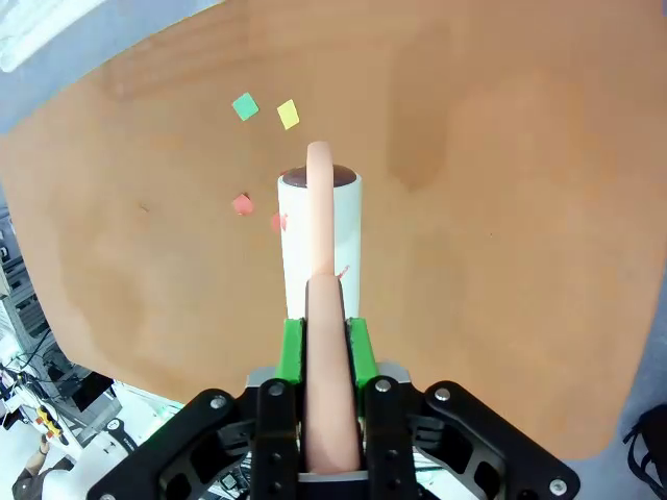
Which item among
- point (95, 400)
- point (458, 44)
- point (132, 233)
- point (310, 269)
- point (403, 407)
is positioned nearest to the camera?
point (403, 407)

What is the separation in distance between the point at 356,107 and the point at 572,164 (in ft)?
0.670

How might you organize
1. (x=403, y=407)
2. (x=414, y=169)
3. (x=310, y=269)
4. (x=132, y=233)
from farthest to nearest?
(x=132, y=233) > (x=414, y=169) > (x=310, y=269) > (x=403, y=407)

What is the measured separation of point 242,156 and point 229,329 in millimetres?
241

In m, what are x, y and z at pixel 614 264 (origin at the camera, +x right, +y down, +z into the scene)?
(0.269, 0.006, 0.293)

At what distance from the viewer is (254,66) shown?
13.79 inches

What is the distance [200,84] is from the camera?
0.379m

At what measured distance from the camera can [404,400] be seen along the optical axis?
4.19 inches

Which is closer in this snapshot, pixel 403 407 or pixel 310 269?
pixel 403 407

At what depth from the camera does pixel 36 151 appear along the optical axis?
54.9 centimetres

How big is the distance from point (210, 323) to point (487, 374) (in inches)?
14.71

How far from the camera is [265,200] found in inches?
15.97

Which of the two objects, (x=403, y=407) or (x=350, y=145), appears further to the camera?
(x=350, y=145)

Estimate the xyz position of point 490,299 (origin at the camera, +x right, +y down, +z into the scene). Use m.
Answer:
(0.156, 0.042, 0.355)

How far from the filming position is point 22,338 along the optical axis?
1.335 meters

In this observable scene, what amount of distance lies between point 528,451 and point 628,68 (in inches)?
13.08

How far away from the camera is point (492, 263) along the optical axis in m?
0.341

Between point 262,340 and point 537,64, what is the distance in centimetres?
44.8

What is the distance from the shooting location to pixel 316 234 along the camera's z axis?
6.77 inches

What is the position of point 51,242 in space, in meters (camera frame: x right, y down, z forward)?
(-0.582, -0.032, 0.625)

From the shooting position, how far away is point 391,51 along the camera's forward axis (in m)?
0.301

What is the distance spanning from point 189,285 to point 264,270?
137mm

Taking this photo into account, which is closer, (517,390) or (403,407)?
(403,407)
